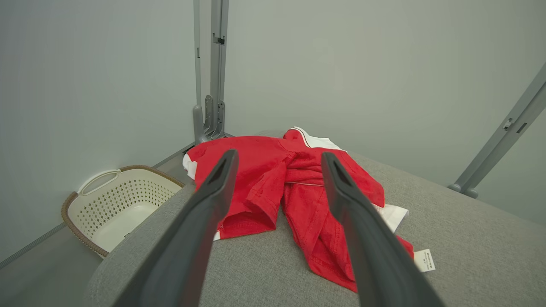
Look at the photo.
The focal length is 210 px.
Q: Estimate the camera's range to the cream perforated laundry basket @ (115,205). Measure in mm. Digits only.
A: 570
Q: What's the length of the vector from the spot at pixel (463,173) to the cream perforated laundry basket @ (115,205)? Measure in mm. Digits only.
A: 1036
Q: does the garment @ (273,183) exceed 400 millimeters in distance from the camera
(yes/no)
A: No
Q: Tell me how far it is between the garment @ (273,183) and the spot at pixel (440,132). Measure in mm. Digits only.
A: 591
